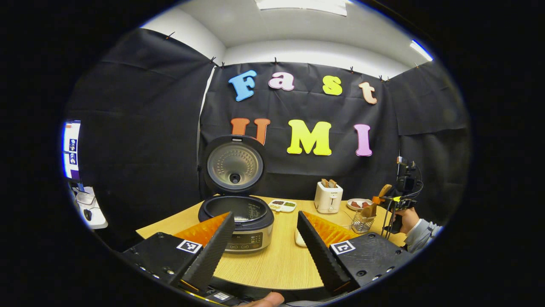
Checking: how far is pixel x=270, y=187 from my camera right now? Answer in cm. 100.8 cm
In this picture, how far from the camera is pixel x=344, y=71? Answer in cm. 93.8 cm
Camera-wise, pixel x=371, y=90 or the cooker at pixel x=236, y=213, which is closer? The cooker at pixel x=236, y=213
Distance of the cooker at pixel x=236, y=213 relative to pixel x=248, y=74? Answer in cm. 126.4 cm
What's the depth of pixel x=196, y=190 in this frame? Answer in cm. 104.6 cm
